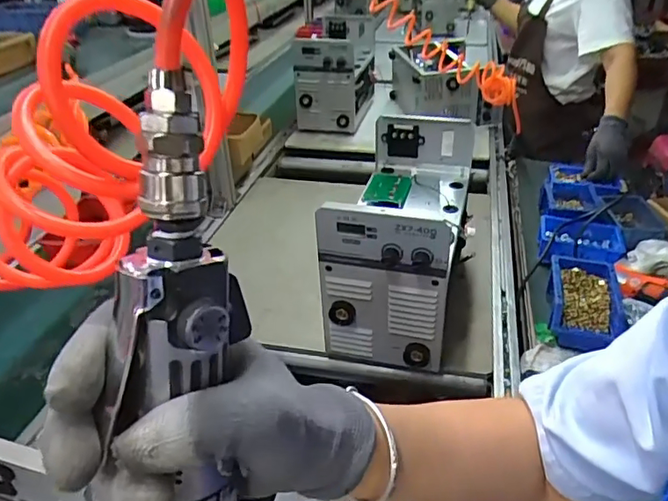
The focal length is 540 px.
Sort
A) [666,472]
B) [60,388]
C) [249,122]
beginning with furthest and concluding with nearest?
[249,122] > [666,472] > [60,388]

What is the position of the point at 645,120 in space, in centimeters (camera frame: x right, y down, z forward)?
(140.0, -58.3, 236.6)

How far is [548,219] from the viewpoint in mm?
1050

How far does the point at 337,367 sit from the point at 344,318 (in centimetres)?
12.3

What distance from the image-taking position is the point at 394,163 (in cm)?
103.5

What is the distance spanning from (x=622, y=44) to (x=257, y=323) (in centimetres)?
109.7

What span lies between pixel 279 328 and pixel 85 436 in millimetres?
744

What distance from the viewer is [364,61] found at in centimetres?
174.3

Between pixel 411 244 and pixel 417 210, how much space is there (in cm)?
22.2

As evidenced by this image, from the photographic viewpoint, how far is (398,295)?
0.743 metres

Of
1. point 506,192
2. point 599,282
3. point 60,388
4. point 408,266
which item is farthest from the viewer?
point 506,192

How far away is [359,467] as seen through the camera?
0.265 meters

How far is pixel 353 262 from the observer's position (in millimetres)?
735

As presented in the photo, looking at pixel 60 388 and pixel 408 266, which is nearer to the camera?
pixel 60 388

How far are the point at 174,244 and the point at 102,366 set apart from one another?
0.171 feet

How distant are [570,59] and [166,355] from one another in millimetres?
1604

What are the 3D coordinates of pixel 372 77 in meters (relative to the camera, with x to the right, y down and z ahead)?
(0.138, -0.621, 1.923)

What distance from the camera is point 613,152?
1170 millimetres

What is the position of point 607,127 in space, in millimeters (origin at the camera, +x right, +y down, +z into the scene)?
(597, -269, 1149)

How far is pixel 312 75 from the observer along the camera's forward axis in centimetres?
162.4

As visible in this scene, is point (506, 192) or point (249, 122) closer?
point (506, 192)

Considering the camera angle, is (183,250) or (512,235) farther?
(512,235)

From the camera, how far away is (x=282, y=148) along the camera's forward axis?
1647 millimetres
